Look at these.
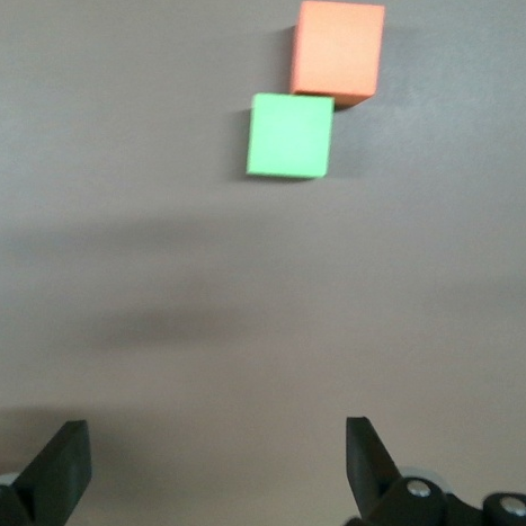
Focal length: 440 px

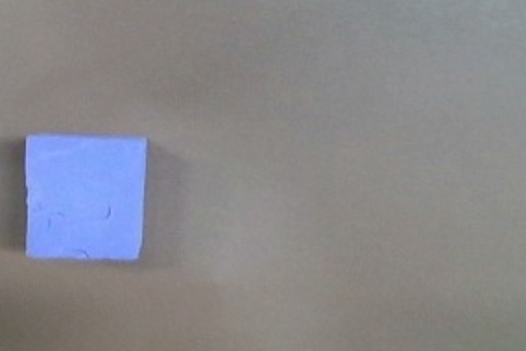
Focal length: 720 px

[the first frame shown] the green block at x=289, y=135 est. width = 6.4 cm.
